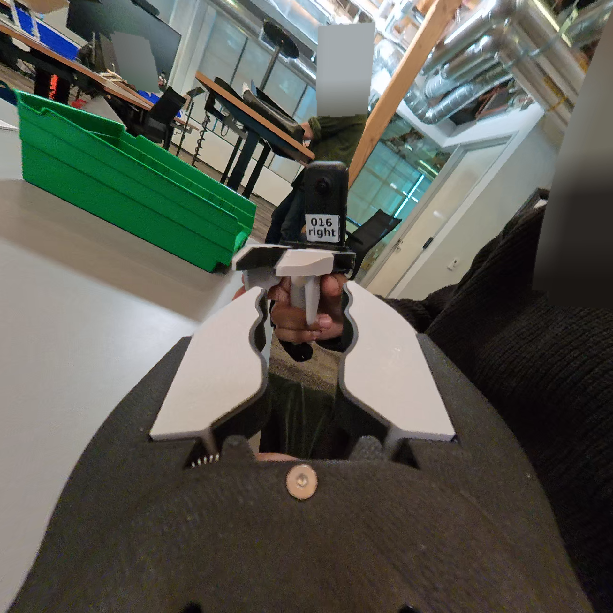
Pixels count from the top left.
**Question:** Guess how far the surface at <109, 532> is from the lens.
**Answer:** ~0.04 metres

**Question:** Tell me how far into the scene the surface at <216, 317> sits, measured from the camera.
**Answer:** ~0.10 metres

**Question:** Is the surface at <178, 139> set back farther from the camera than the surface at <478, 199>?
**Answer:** yes

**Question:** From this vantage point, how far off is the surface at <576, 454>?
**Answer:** ~0.17 metres

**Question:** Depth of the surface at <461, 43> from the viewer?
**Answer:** ~2.13 metres

